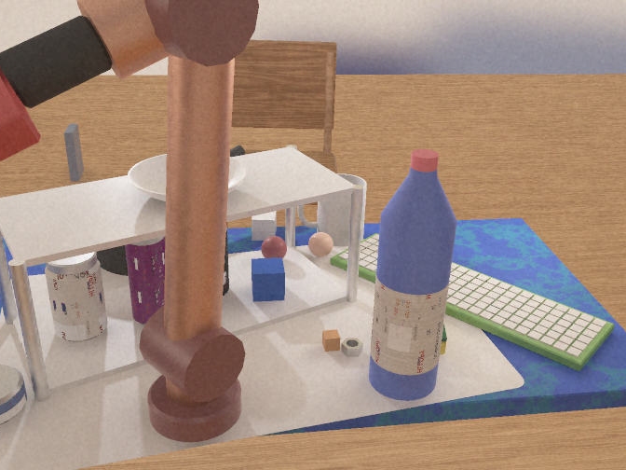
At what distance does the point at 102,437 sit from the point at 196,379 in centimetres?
14.4

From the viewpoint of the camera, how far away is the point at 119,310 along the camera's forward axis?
1.018 m

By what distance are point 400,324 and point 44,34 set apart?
49.8cm

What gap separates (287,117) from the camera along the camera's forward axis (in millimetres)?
2445

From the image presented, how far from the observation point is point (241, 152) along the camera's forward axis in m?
1.316

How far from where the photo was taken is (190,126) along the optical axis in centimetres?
66.5

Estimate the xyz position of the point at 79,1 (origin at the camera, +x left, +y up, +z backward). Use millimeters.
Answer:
(170, 170, -510)

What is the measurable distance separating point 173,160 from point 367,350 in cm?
41.6

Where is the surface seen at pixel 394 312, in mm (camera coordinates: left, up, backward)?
(-96, -92, -815)

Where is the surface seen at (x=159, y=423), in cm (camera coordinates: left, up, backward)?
(17.4, -21.4, -79.2)

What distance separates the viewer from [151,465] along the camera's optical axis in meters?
1.760

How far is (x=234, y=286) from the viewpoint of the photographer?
1.084 metres

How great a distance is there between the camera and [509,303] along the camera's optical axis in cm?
104.9

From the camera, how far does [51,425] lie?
0.814m

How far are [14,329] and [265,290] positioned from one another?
0.356 metres

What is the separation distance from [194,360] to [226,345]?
43mm

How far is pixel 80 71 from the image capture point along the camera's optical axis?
20.19 inches
